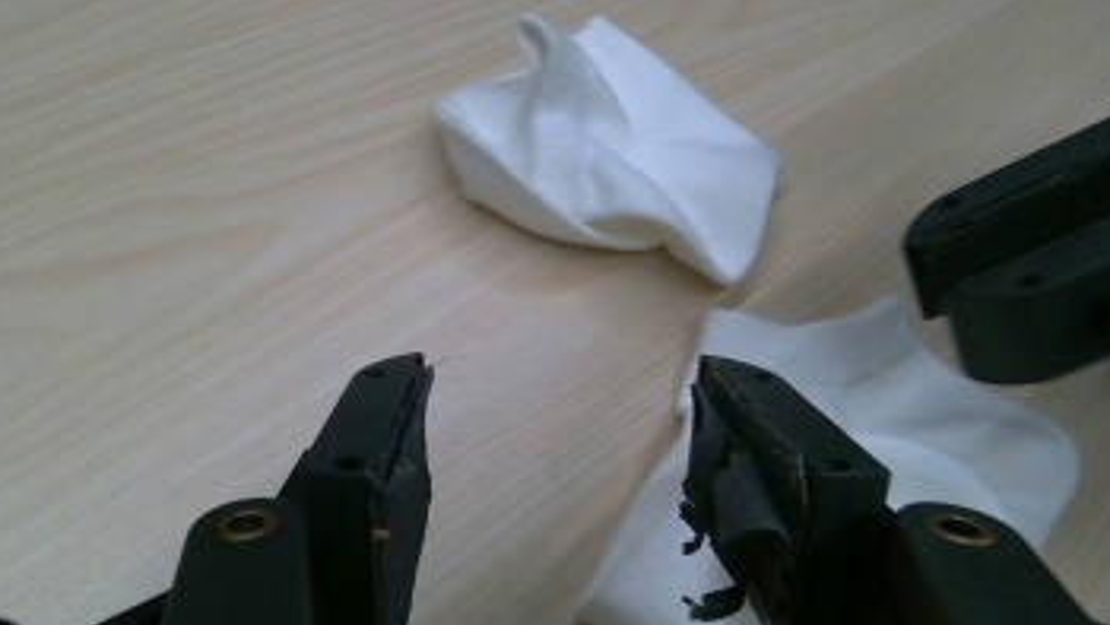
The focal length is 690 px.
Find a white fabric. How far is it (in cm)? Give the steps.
Pixel: (591, 147)
Edge pixels: (484, 83), (762, 222)
Apparent span = √((762 − 484)² + (222 − 83)²) = 311 px
Real span ≈ 9.0 cm
Distance = focal length × real span ÷ apparent span = 690 × 9.0 ÷ 311 = 20.0 cm
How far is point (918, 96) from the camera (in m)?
0.26
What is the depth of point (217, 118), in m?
0.20
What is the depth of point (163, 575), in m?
0.13
